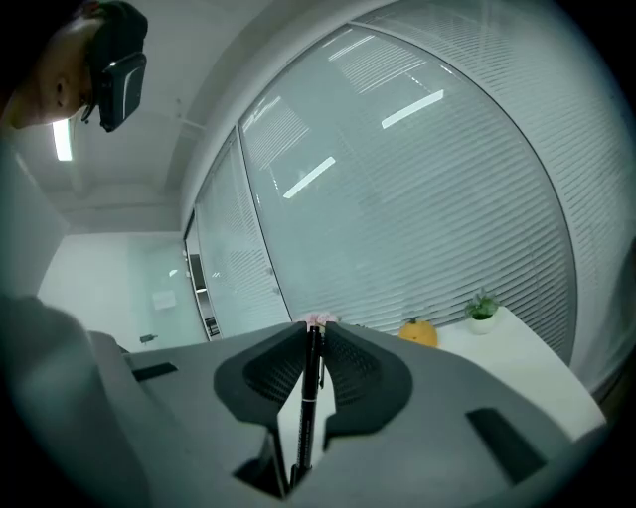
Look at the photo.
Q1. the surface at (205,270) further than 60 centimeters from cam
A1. yes

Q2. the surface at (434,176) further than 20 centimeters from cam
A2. yes

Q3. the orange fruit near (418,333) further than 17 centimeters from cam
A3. yes

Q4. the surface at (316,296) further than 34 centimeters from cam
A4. yes

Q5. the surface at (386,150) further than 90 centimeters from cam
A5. no

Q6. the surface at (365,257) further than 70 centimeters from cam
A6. no

